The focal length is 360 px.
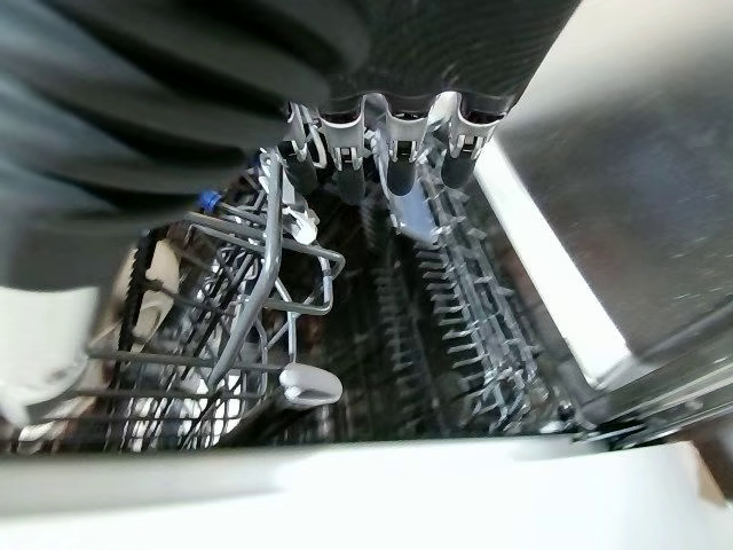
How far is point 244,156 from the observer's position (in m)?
0.056

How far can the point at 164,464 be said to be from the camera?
0.134 metres

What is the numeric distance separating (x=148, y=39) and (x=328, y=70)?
2.3 centimetres

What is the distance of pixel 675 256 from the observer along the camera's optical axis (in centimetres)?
22.5

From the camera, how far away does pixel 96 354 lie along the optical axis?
0.492ft

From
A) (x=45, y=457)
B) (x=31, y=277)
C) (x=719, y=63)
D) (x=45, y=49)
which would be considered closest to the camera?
(x=45, y=49)

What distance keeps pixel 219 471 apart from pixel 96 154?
5.11 inches

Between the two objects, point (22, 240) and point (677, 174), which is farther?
point (677, 174)

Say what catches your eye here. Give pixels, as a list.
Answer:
- dishwasher rack (230,345)

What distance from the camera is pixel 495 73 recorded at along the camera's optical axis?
0.206ft

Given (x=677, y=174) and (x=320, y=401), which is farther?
(x=677, y=174)

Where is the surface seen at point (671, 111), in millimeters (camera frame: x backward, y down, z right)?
(-234, -118, 208)

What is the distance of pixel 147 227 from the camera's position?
0.058 meters

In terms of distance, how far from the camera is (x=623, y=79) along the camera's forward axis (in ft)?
0.825

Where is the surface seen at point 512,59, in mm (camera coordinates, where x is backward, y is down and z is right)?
(-60, -38, 27)

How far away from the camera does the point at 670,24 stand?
0.232 meters

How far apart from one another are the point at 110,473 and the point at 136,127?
4.99 inches

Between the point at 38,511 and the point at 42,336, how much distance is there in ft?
0.175
